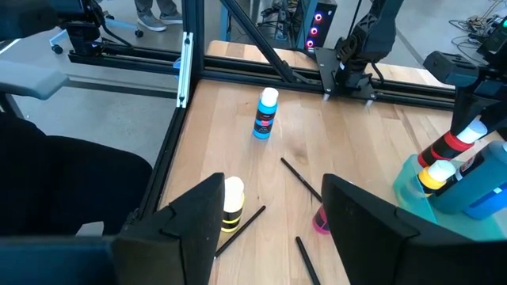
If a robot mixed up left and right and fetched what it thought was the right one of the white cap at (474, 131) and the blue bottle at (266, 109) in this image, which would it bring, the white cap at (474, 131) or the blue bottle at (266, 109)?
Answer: the blue bottle
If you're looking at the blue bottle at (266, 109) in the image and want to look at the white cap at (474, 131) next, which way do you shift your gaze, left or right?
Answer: right
